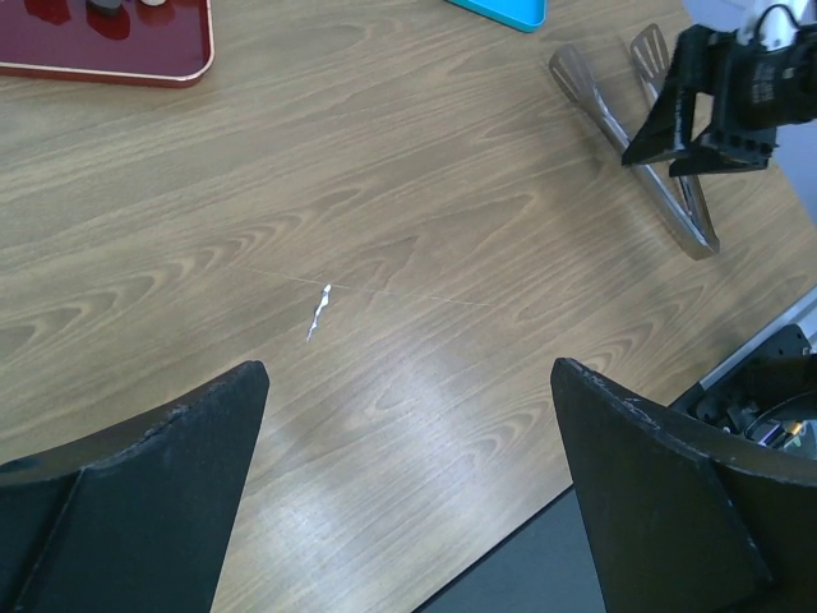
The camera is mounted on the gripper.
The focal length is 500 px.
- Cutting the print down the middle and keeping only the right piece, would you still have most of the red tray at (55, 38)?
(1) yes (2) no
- (2) no
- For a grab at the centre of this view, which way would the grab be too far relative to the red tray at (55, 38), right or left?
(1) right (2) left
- (1) right
